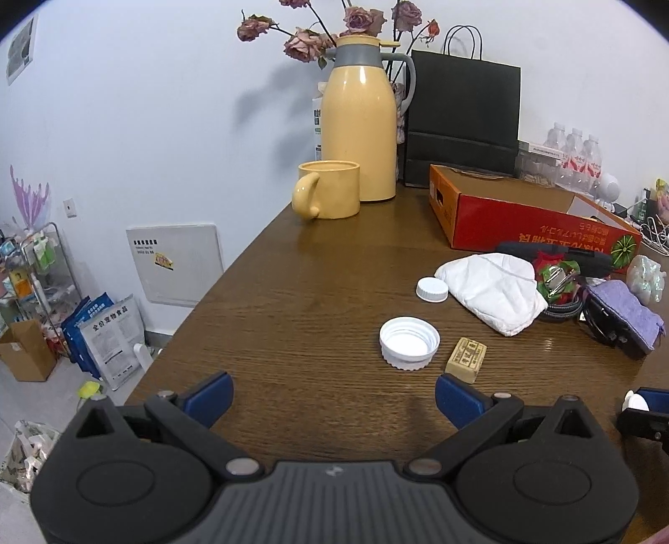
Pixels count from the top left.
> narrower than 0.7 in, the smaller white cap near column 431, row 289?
No.
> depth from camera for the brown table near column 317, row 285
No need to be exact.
30 cm.
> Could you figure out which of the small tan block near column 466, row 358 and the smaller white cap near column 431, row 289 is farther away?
The smaller white cap.
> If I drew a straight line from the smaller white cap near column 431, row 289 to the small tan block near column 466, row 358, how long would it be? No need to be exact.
9 cm.
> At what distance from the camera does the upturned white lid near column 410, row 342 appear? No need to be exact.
21 cm.
